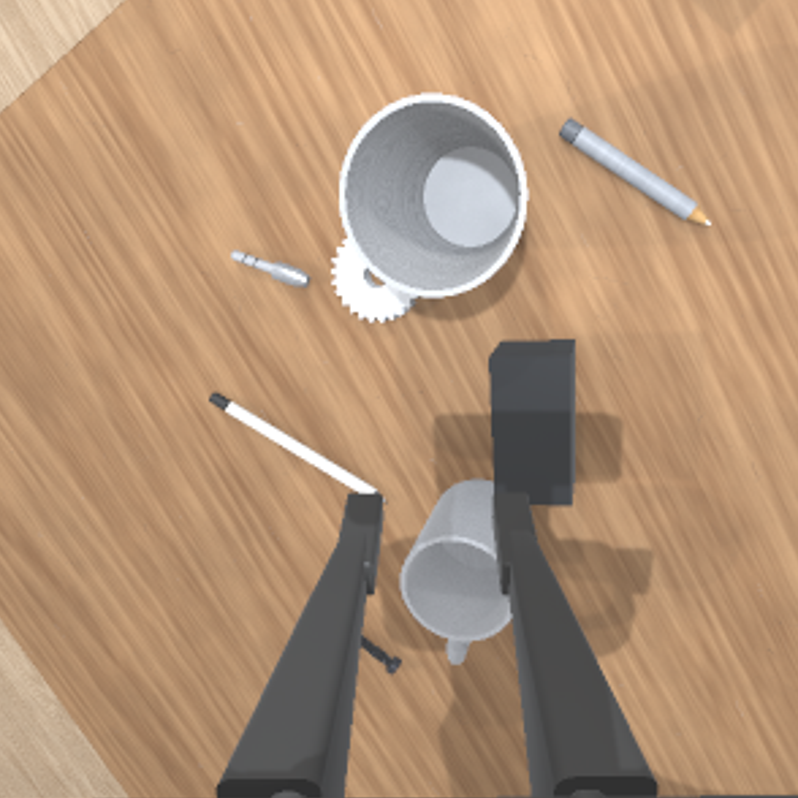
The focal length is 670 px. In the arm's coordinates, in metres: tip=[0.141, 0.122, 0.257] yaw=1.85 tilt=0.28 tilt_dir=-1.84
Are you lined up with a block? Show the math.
Block: pixel (533, 419)
Spot straight below the gripper: (540, 317)
Error right in the picture ≈ 0.002 m
Error up in the picture ≈ -0.048 m
Picture right, in the arm's axes = (cos(yaw), sin(yaw)) = (cos(1.85), sin(1.85)) = (-0.276, 0.961)
Picture up, in the arm's axes = (-sin(yaw), cos(yaw)) = (-0.961, -0.276)
Move = error right * picture right + error up * picture up = 0.002 * (-0.276, 0.961) + (-0.048) * (-0.961, -0.276) = (0.046, 0.015) m
Target = tip + move = (0.141, 0.122) + (0.046, 0.015) = (0.187, 0.137) m
Length of the move = sqrt(0.046^2 + 0.015^2) = 0.048 m
Lined up (within 0.02 m)? 0.048 >= 0.02, so no
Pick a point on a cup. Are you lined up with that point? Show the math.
Cup: pixel (432, 194)
Spot straight below the gripper: (540, 317)
Error right in the picture ≈ -0.063 m
Error up in the picture ≈ 0.069 m
Picture right, in the arm's axes = (cos(yaw), sin(yaw)) = (cos(1.85), sin(1.85)) = (-0.276, 0.961)
Picture up, in the arm's axes = (-sin(yaw), cos(yaw)) = (-0.961, -0.276)
Move = error right * picture right + error up * picture up = -0.063 * (-0.276, 0.961) + 0.069 * (-0.961, -0.276) = (-0.049, -0.080) m
Target = tip + move = (0.141, 0.122) + (-0.049, -0.080) = (0.092, 0.042) m
Length of the move = sqrt((-0.049)^2 + (-0.080)^2) = 0.094 m
Lined up (within 0.02 m)? 0.094 >= 0.02, so no
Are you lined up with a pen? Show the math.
Pen: pixel (633, 172)
Spot straight below the gripper: (540, 317)
Error right in the picture ≈ 0.046 m
Error up in the picture ≈ 0.079 m
Picture right, in the arm's axes = (cos(yaw), sin(yaw)) = (cos(1.85), sin(1.85)) = (-0.276, 0.961)
Picture up, in the arm's axes = (-sin(yaw), cos(yaw)) = (-0.961, -0.276)
Move = error right * picture right + error up * picture up = 0.046 * (-0.276, 0.961) + 0.079 * (-0.961, -0.276) = (-0.089, 0.022) m
Target = tip + move = (0.141, 0.122) + (-0.089, 0.022) = (0.052, 0.144) m
Length of the move = sqrt((-0.089)^2 + 0.022^2) = 0.092 m
Lined up (within 0.02 m)? 0.092 >= 0.02, so no
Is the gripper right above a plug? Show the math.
Plug: pixel (275, 270)
Spot straight below the gripper: (540, 317)
Error right in the picture ≈ -0.162 m
Error up in the picture ≈ 0.024 m
Picture right, in the arm's axes = (cos(yaw), sin(yaw)) = (cos(1.85), sin(1.85)) = (-0.276, 0.961)
Picture up, in the arm's axes = (-sin(yaw), cos(yaw)) = (-0.961, -0.276)
Move = error right * picture right + error up * picture up = -0.162 * (-0.276, 0.961) + 0.024 * (-0.961, -0.276) = (0.022, -0.162) m
Target = tip + move = (0.141, 0.122) + (0.022, -0.162) = (0.163, -0.040) m
Length of the move = sqrt(0.022^2 + (-0.162)^2) = 0.163 m
Lined up (within 0.02 m)? 0.163 >= 0.02, so no
